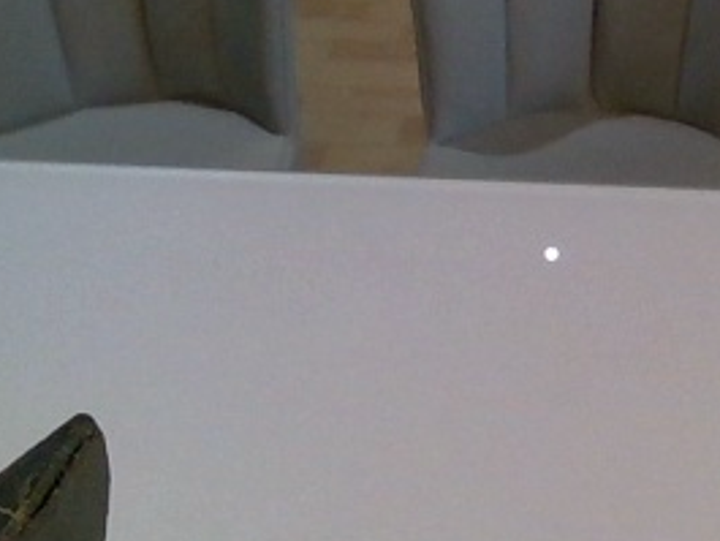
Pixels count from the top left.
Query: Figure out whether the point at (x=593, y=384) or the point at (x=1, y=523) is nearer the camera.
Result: the point at (x=1, y=523)
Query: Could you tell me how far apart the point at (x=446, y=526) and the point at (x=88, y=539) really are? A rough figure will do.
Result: 46 cm
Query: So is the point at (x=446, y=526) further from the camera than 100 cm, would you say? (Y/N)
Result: N
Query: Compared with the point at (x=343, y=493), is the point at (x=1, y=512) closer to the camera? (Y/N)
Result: Y
